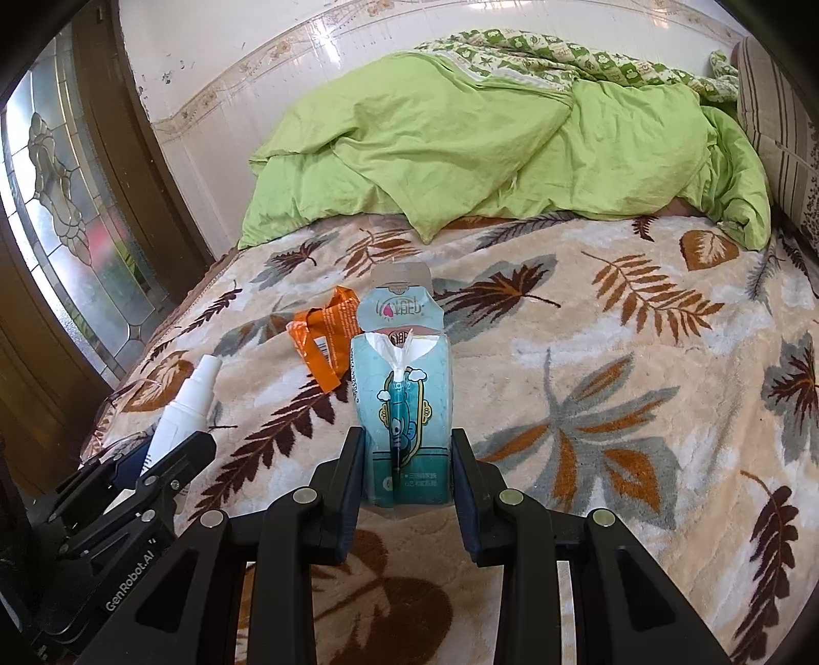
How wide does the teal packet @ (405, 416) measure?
3.8 centimeters
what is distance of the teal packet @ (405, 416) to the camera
11.1 centimeters
